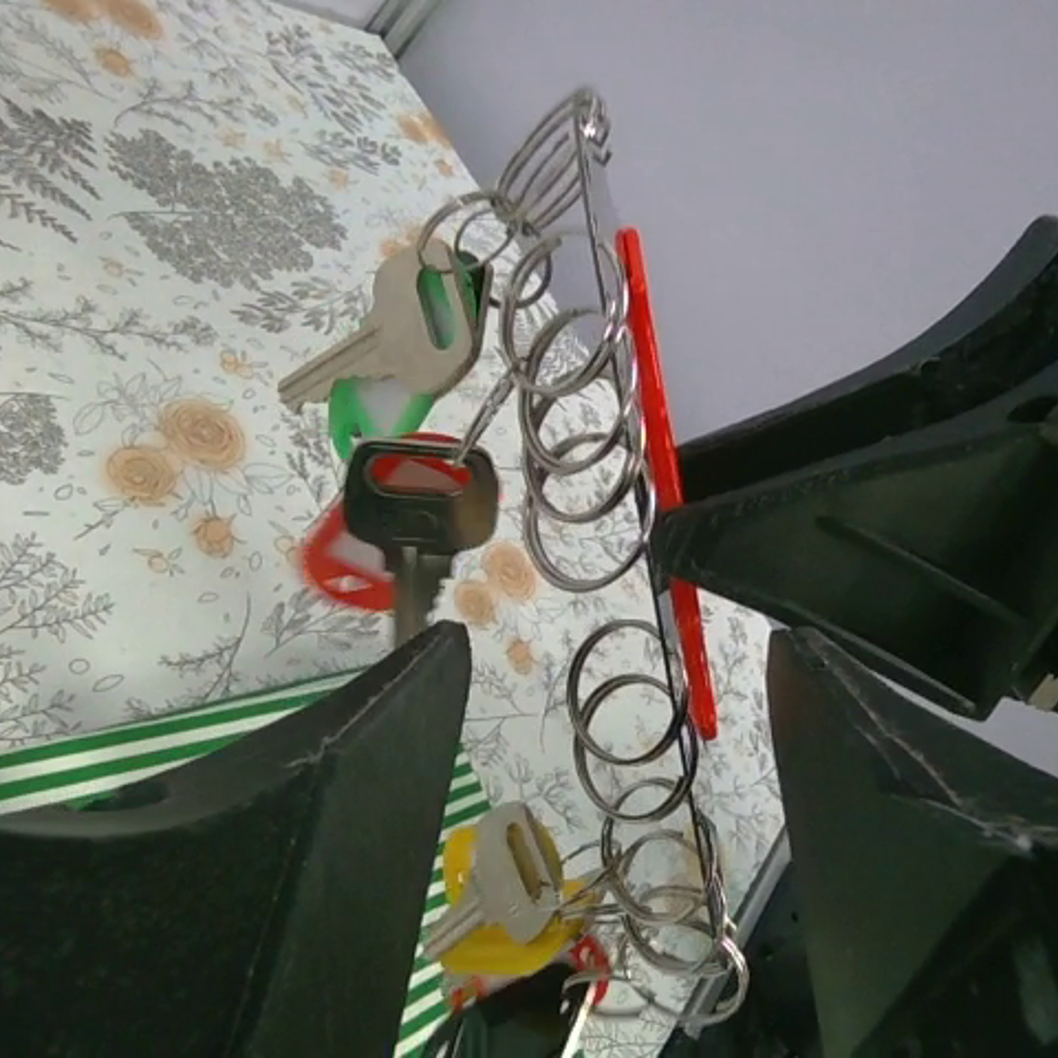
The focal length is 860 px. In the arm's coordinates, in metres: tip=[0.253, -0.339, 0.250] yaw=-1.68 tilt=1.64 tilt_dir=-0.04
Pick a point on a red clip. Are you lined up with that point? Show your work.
Red clip: pixel (627, 241)
Spot straight below the gripper: (72, 979)
Offset right in the image ≈ -0.029 m (as if seen from straight overhead; perspective puts the point's pixel right of the landing spot)
Offset up in the image ≈ 0.069 m
Image right, in the arm's axes = (cos(yaw), sin(yaw)) = (cos(-1.68), sin(-1.68)) = (-0.109, -0.994)
Image up, in the arm's axes = (-sin(yaw), cos(yaw)) = (0.994, -0.109)
Move = offset right × image right + offset up × image up = -0.029 × (-0.109, -0.994) + 0.069 × (0.994, -0.109) = (0.072, 0.021) m
New position = tip + move = (0.253, -0.339) + (0.072, 0.021) = (0.325, -0.318) m
Distance to move = √(0.072² + 0.021²) = 0.075 m
Lined up (within 0.02 m)? 0.075 ≥ 0.02, so no
